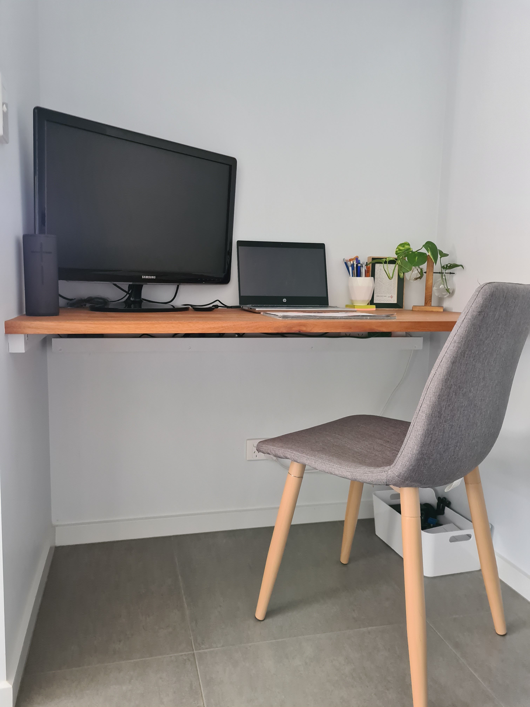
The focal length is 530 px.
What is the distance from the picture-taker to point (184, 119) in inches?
64.7

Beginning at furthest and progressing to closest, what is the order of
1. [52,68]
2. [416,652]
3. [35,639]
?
1. [52,68]
2. [35,639]
3. [416,652]

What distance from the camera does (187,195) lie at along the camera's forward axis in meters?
1.54

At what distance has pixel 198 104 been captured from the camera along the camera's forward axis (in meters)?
1.65

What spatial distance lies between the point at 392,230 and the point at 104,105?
1.02 meters

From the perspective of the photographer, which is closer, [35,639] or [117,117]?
[35,639]

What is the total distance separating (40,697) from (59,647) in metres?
0.15

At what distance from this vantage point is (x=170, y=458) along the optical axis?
1763 mm

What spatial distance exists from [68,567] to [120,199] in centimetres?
108

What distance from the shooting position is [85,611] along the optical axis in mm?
1369

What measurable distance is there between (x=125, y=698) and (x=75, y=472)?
29.8 inches

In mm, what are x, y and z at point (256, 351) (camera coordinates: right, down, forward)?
(-29, -6, 1786)

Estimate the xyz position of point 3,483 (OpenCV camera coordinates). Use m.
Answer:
(-0.51, 0.26, 1.04)

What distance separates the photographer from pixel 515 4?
1.52m

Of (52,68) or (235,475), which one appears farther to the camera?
(235,475)

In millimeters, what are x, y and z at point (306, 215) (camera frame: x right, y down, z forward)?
(138, -466, 1783)

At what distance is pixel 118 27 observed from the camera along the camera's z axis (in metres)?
1.56

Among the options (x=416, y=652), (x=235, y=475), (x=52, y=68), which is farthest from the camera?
(x=235, y=475)

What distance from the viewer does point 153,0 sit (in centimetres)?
158

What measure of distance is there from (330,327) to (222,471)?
78cm

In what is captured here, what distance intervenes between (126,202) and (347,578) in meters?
1.24

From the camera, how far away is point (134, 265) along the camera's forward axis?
147cm

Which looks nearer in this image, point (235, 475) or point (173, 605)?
point (173, 605)
